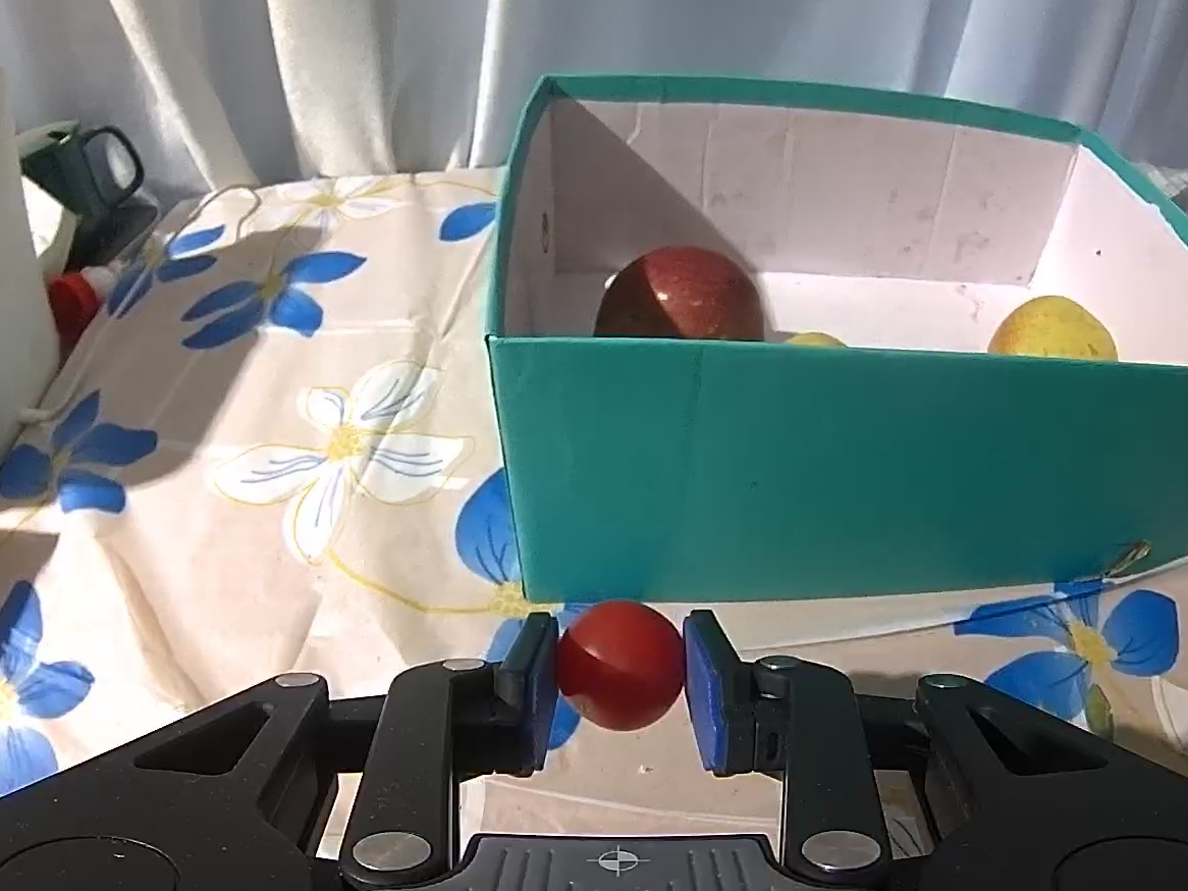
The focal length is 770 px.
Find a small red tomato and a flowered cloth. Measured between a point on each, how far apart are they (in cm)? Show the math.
Small red tomato: at (619, 666), depth ≈ 12.8 cm
Flowered cloth: at (227, 345), depth ≈ 35.3 cm
Offset in the image plane ≈ 21.8 cm
Depth offset = 35.3 - 12.8 = 22.5 cm
Straight-line distance = √(offset in the image plane² + depth offset²) = √(21.8² + 22.5²) = 31.3 cm
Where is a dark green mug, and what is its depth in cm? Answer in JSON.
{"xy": [100, 166], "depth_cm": 43.2}
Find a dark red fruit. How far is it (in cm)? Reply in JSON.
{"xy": [681, 294], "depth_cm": 26.9}
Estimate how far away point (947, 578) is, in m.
0.24
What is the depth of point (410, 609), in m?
0.25
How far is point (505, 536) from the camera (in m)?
0.27
